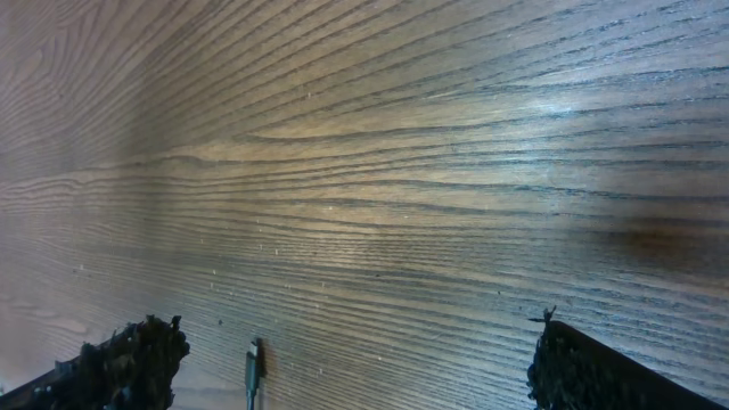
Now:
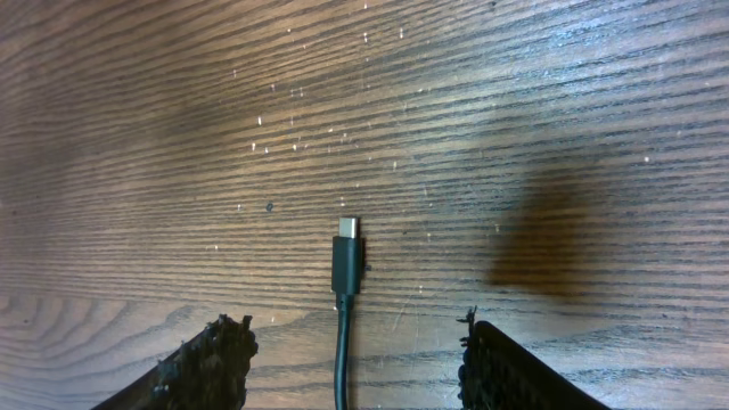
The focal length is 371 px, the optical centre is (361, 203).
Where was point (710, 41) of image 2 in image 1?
[400, 310]
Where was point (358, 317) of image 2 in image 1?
[262, 397]
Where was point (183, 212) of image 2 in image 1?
[178, 308]
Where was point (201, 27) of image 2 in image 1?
[185, 207]
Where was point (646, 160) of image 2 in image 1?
[380, 359]
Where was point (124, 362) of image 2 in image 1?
hidden
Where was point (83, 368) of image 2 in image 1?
hidden
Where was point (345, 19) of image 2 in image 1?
[252, 233]
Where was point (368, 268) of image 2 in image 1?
[266, 372]
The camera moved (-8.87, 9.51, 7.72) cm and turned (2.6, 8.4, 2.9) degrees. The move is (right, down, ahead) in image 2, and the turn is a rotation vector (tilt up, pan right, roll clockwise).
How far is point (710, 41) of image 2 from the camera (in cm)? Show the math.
In image 1: (400, 310)
Lens distortion: small
Corrected for the turn = (400, 310) rotated by (-2.6, -8.4, -2.9) degrees = (351, 327)
Shift in x = 351 − 710 = -359 px
Pixels from centre = 351 − 361 = -10 px
Depth = (focal length × move right − pixels from centre × move ahead) ÷ shift = (371 × (-8.87) − (-10) × 7.72) ÷ (-359) = (-3290.77 − (-77.2)) ÷ (-359) = -3213.57 ÷ (-359) = 9.0 cm
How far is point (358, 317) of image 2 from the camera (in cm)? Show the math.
In image 1: (262, 397)
Lens distortion: small
Corrected for the turn = (262, 397) rotated by (-2.6, -8.4, -2.9) degrees = (209, 436)
Shift in x = 209 − 358 = -149 px
Pixels from centre = 209 − 361 = -152 px
Depth = (focal length × move right − pixels from centre × move ahead) ÷ shift = (371 × (-8.87) − (-152) × 7.72) ÷ (-149) = (-3290.77 − (-1173.44)) ÷ (-149) = -2117.33 ÷ (-149) = 14.2 cm
